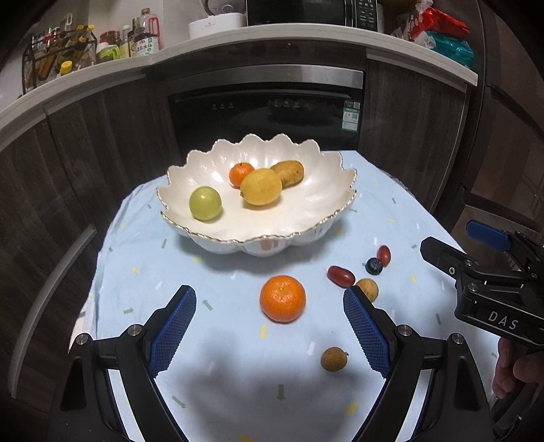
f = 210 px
### So how far away from us is the green round fruit at pixel 205,203 in this picture (millimetres)?
273 millimetres

### How far does the camera sit from the blueberry at pixel 373,266 (millimetres)?
225 millimetres

### From this vantage point, how far off is the surface at 131,247 (millimetres)?
264 millimetres

